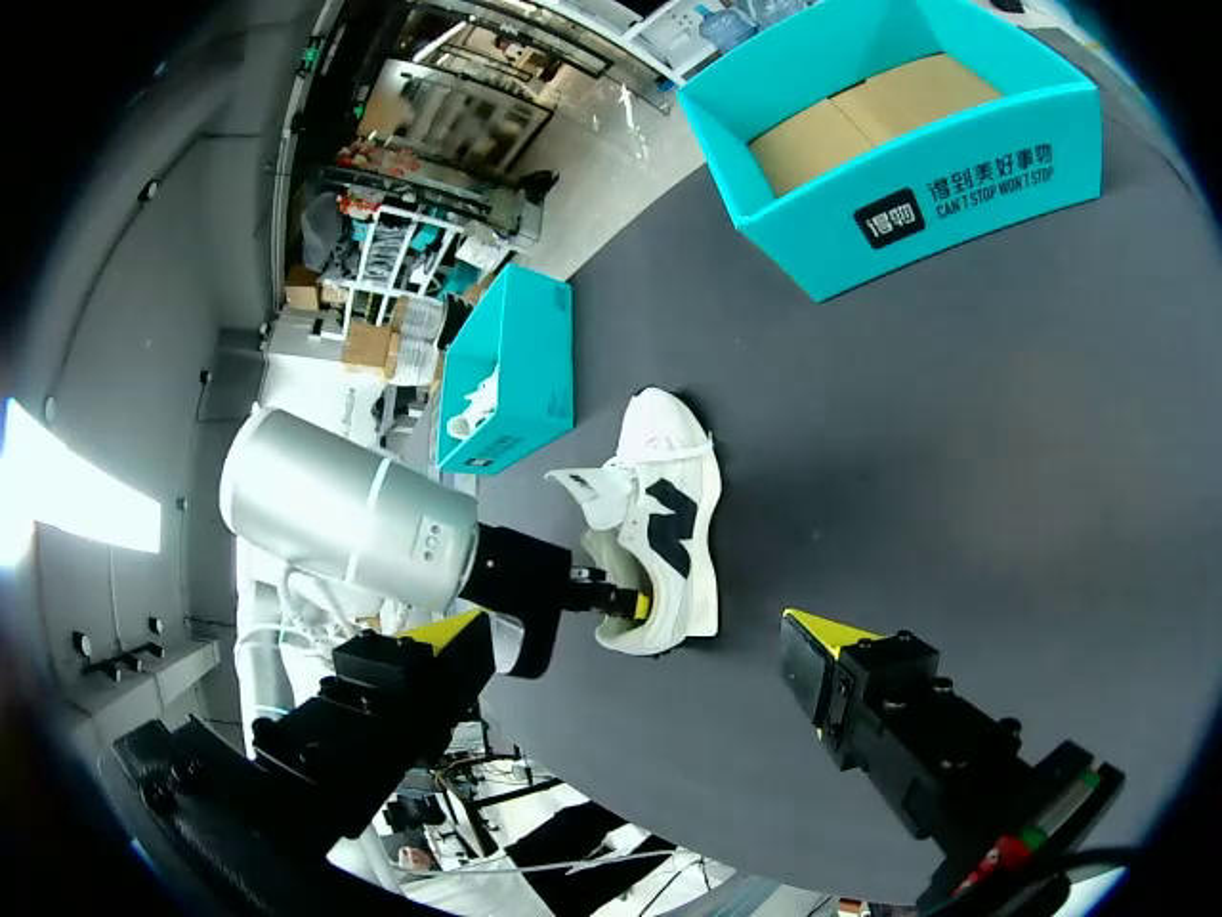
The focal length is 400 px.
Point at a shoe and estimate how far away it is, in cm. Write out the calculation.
Pixel: (655, 495)
Edges: (588, 541), (716, 501)
Apparent size = √((716 − 588)² + (541 − 501)²) = 134 px
Physical size ≈ 13.7 cm
Distance = focal length × physical size / apparent size = 400 × 13.7 / 134 = 40.9 cm
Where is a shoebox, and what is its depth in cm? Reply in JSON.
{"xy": [516, 335], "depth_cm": 60.3}
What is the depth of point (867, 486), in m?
0.301
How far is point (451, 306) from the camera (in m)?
1.565
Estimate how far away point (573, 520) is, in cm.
62.3
